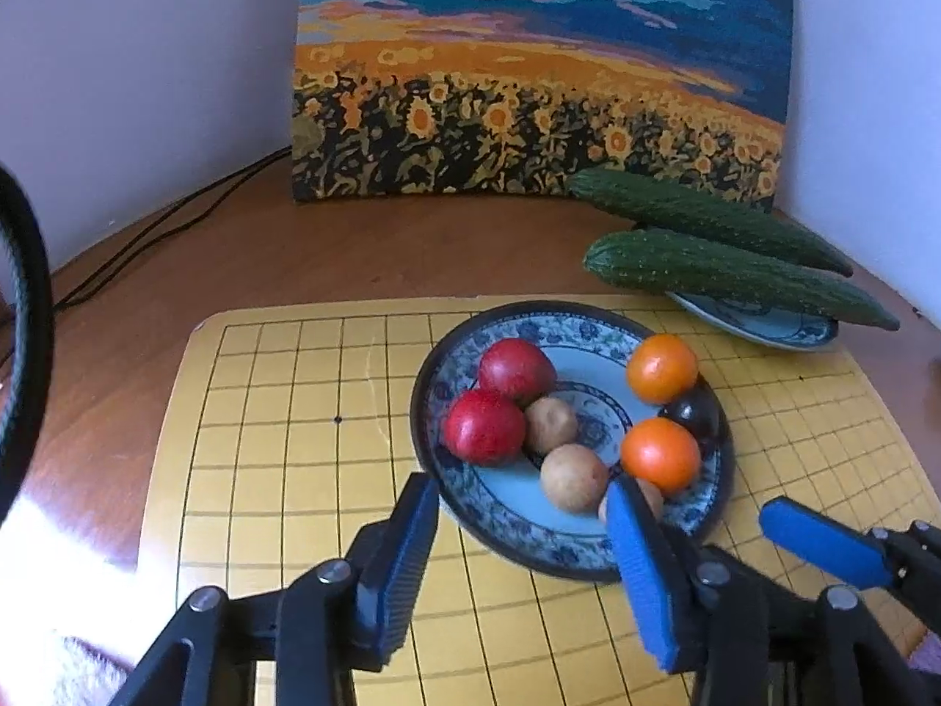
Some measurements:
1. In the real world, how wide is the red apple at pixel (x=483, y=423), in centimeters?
3.1 centimeters
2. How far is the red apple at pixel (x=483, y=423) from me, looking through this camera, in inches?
6.4 inches
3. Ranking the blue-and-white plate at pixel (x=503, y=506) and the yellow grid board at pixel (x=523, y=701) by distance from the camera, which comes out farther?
the blue-and-white plate
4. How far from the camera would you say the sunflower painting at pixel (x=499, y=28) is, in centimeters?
28.0 centimeters
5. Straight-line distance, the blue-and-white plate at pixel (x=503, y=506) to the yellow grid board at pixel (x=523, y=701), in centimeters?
7.7 centimeters
